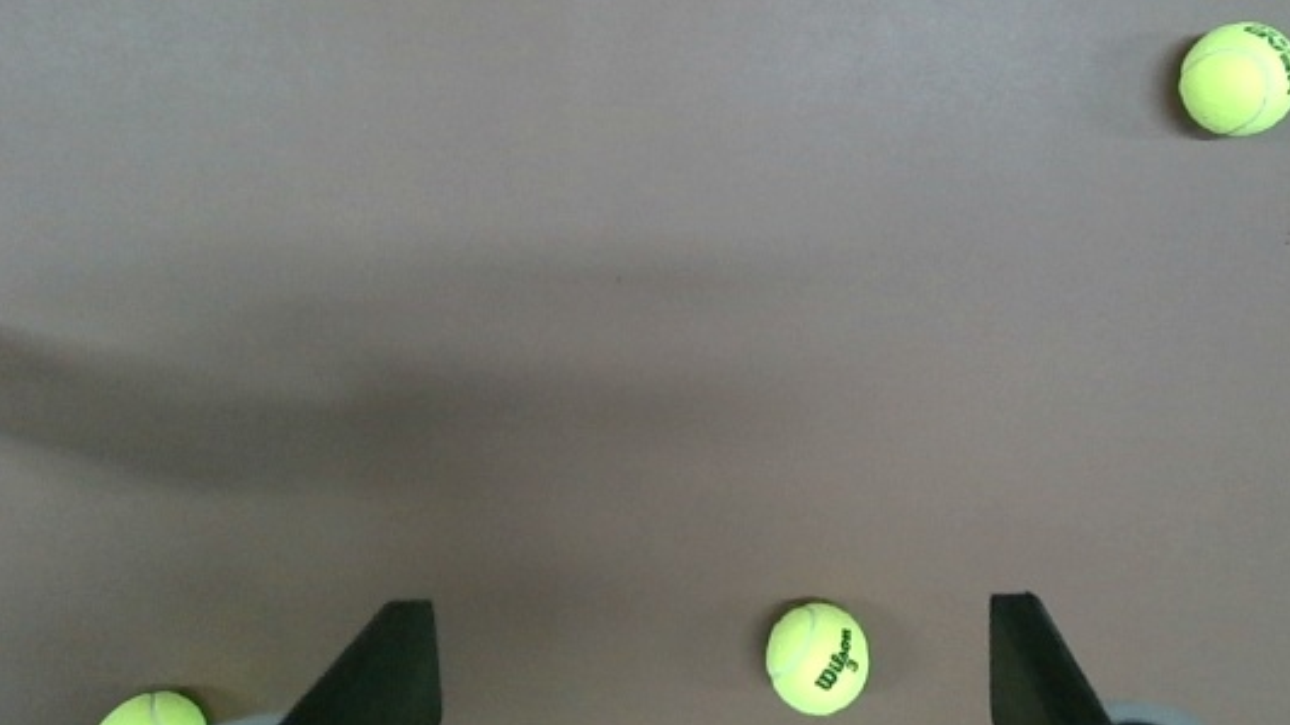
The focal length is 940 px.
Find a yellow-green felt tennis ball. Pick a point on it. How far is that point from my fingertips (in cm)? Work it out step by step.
Where the fingertips would meet: at (715, 609), depth ≈ 16.4 cm
Yellow-green felt tennis ball: at (815, 651), depth ≈ 59.8 cm
Forward = object depth − fingertip depth = 59.8 − 16.4 = 43.4 cm
Right of the fingertips ≈ 3.6 cm
Down from the fingertips ≈ 18.5 cm
Straight-line distance = √(forward² + right² + down²) = √(43.4² + 3.6² + 18.5²) = 47.3 cm
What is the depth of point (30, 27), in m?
0.59
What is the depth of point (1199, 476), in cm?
62.7
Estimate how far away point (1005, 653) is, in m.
0.14
